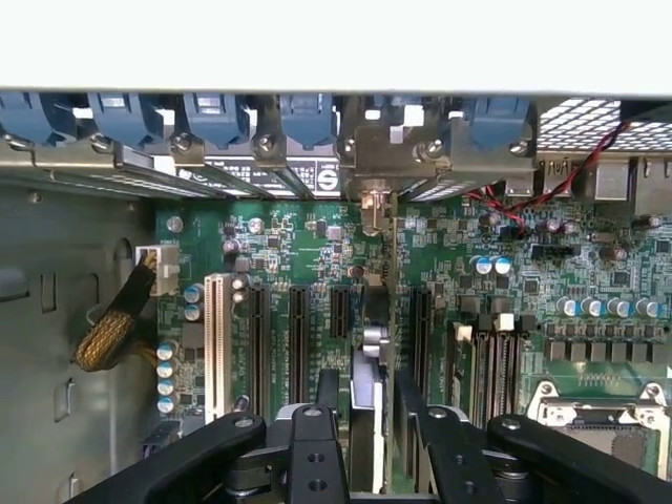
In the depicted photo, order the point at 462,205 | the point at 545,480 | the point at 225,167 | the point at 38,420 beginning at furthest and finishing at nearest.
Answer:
1. the point at 462,205
2. the point at 38,420
3. the point at 225,167
4. the point at 545,480

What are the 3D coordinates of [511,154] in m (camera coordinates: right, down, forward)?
(0.043, -0.025, 0.099)

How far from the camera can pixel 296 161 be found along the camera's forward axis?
4.15 inches

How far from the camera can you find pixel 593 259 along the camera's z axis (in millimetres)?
210

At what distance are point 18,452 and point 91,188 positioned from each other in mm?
92

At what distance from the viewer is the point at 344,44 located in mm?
57

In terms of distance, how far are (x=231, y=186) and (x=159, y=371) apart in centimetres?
10.9

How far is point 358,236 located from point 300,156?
0.112 metres

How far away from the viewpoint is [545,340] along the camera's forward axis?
0.696 feet

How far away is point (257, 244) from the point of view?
21.3 cm

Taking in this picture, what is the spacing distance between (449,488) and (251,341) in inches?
6.05

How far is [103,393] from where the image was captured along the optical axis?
18.1 cm

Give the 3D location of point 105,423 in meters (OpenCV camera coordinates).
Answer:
(-0.102, 0.074, 0.182)

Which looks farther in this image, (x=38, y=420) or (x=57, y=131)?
(x=38, y=420)

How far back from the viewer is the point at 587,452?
0.284 feet

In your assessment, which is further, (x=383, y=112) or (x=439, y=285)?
(x=439, y=285)

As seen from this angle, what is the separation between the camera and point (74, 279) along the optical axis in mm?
162

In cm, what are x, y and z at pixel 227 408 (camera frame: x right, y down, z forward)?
(-5.5, 7.7, 20.9)

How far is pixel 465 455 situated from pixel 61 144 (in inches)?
4.55

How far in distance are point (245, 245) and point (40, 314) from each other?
9.4 cm

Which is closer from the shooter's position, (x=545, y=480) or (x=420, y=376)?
(x=545, y=480)

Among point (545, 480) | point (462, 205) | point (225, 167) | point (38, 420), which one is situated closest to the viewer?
point (545, 480)

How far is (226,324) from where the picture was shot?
0.207 m
